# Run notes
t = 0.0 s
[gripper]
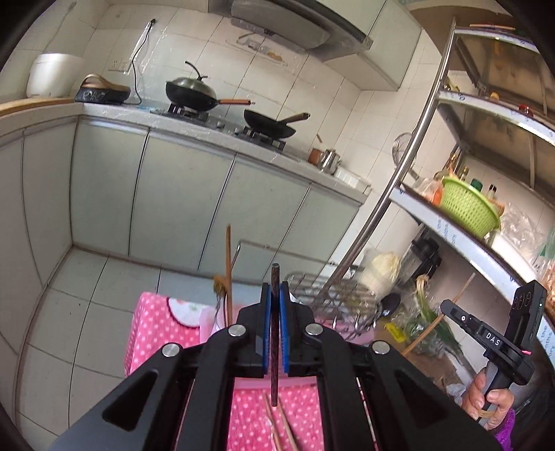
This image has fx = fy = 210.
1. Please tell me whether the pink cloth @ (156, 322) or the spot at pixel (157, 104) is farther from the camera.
The spot at pixel (157, 104).
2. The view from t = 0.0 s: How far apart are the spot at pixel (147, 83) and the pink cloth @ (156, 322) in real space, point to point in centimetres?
About 138.6 centimetres.
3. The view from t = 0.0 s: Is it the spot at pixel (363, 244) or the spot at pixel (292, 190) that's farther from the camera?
The spot at pixel (292, 190).
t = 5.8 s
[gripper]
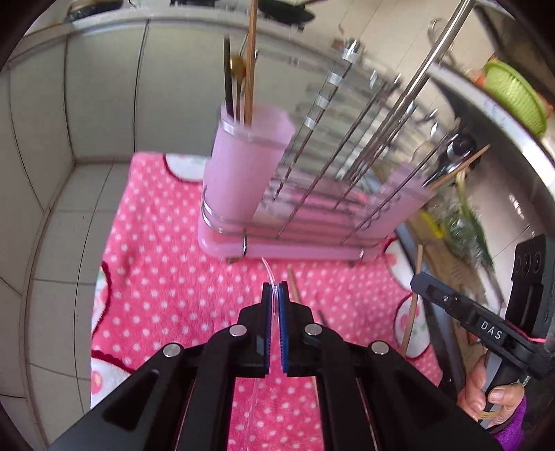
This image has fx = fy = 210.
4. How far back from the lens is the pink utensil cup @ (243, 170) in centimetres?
About 16.4 centimetres.
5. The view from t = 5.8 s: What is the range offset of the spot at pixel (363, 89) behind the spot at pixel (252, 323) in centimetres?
About 71.7 centimetres.
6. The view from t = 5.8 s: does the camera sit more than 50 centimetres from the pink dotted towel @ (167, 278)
No.
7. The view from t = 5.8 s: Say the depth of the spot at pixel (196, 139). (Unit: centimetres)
About 88.1 centimetres.
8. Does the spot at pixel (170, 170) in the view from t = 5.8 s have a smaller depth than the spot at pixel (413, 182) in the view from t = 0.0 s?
Yes.
